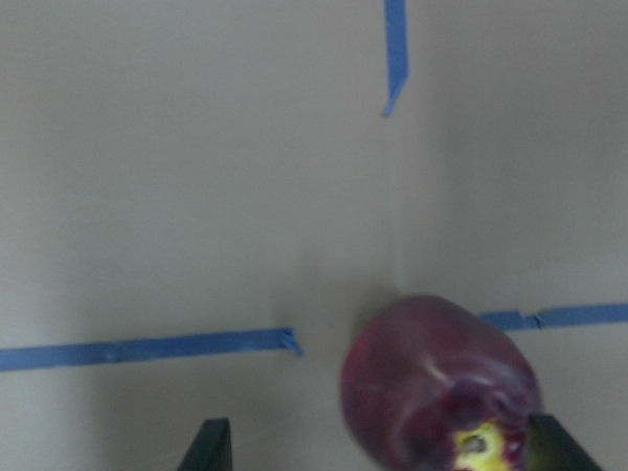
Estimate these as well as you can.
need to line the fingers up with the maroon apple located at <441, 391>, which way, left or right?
right
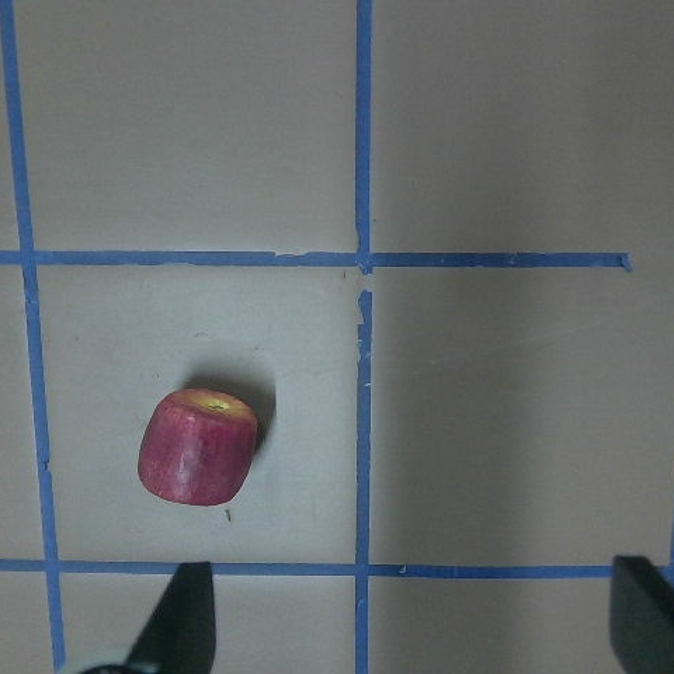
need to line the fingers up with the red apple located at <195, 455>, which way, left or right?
left
